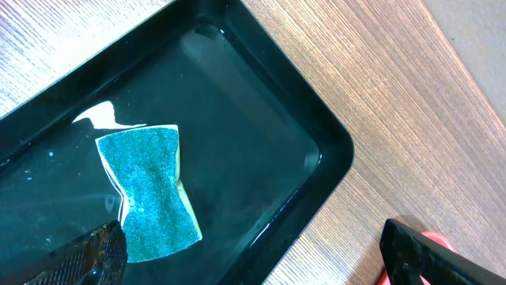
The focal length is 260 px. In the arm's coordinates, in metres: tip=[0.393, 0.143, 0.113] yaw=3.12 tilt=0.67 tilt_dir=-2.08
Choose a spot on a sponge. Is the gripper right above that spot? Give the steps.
Sponge: pixel (137, 150)
Spot straight below the gripper: (199, 202)
Gap right in the image ≈ -0.047 m
Gap up in the image ≈ 0.037 m
Image right, in the arm's axes = (cos(yaw), sin(yaw)) = (cos(3.12), sin(3.12)) = (-1.000, 0.022)
Image up, in the arm's axes = (-sin(yaw), cos(yaw)) = (-0.022, -1.000)
Move = gap right × image right + gap up × image up = -0.047 × (-1.000, 0.022) + 0.037 × (-0.022, -1.000) = (0.046, -0.038) m
Goal = tip + move = (0.393, 0.143) + (0.046, -0.038) = (0.439, 0.105) m
Length of the move = √(0.046² + (-0.038)²) = 0.060 m
Lined up (within 0.02 m)? 0.060 ≥ 0.02, so no
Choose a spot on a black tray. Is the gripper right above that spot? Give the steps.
Black tray: pixel (198, 72)
Spot straight below the gripper: (199, 202)
Gap right in the image ≈ -0.005 m
Gap up in the image ≈ 0.109 m
Image right, in the arm's axes = (cos(yaw), sin(yaw)) = (cos(3.12), sin(3.12)) = (-1.000, 0.022)
Image up, in the arm's axes = (-sin(yaw), cos(yaw)) = (-0.022, -1.000)
Move = gap right × image right + gap up × image up = -0.005 × (-1.000, 0.022) + 0.109 × (-0.022, -1.000) = (0.003, -0.109) m
Goal = tip + move = (0.393, 0.143) + (0.003, -0.109) = (0.396, 0.034) m
Length of the move = √(0.003² + (-0.109)²) = 0.109 m
Lined up (within 0.02 m)? 0.109 ≥ 0.02, so no
